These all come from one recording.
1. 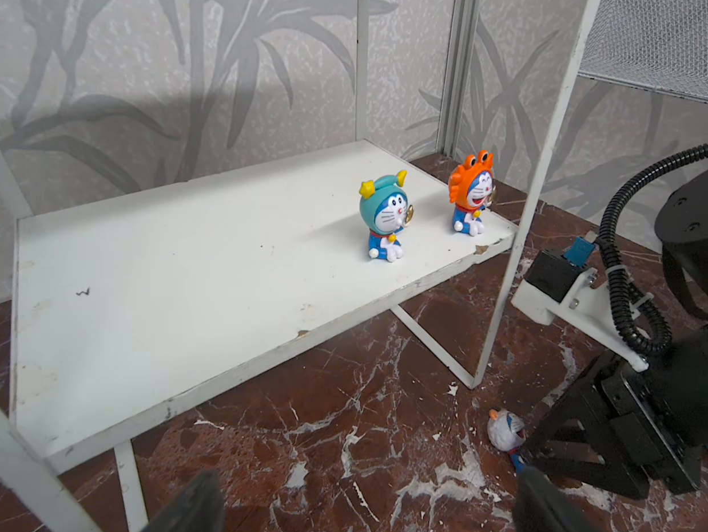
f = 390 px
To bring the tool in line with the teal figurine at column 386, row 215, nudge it right.
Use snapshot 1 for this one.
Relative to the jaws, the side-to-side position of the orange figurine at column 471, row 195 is 7 cm to the right.
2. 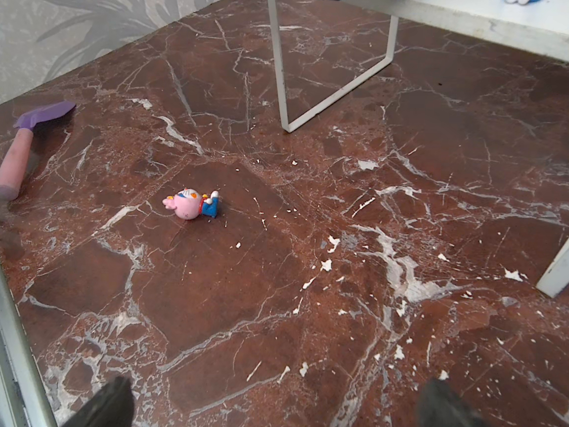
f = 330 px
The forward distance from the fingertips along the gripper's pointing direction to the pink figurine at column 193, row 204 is 23 cm.
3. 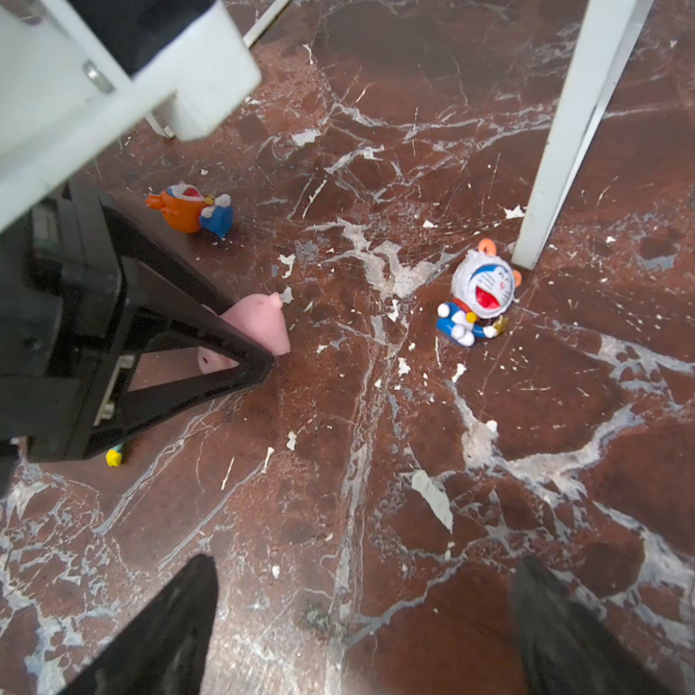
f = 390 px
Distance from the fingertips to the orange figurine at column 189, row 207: 23 cm.
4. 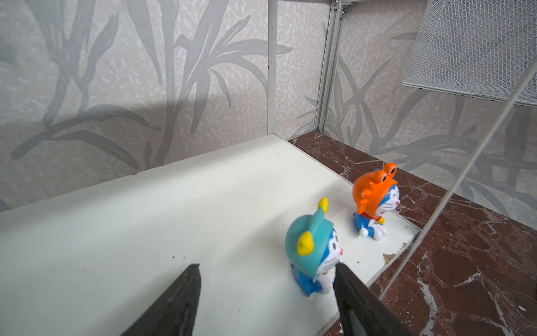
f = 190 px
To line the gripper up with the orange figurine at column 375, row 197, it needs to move 7 cm to the right.
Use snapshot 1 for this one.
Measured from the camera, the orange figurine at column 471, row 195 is 25 cm away.
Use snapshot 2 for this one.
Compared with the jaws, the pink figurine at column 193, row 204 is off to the left.
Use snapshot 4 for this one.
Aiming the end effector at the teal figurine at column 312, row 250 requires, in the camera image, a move up.
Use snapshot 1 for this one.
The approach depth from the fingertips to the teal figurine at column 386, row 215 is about 15 cm.
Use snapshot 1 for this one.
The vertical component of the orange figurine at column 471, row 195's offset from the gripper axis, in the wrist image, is 2 cm up.
